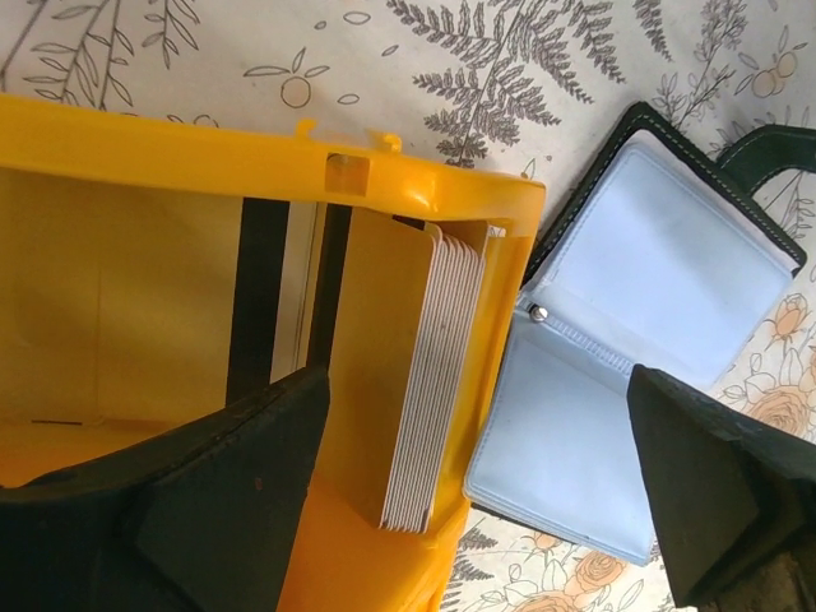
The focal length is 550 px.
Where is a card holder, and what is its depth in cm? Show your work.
Pixel: (664, 264)
Edges: (524, 523), (740, 140)
Apparent size = sqrt((740 - 524)^2 + (523 - 140)^2) = 440 px
True size ≈ 15.5 cm
Depth = focal length * true size / apparent size = 550 * 15.5 / 440 = 19.4 cm
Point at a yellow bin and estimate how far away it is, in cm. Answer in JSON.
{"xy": [94, 196], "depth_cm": 14.8}
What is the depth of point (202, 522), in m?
0.083
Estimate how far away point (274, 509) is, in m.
0.111
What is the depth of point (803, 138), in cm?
18.7
